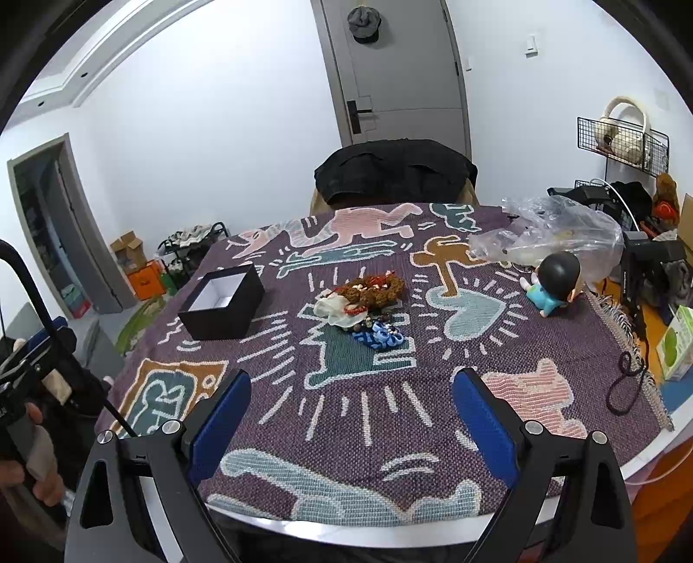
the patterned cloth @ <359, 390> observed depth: 10.6 in
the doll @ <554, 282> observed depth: 10.1 in
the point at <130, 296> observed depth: 84.2 in
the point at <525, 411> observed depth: 8.0 in
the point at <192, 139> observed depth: 57.7 in
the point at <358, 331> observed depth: 13.1 in
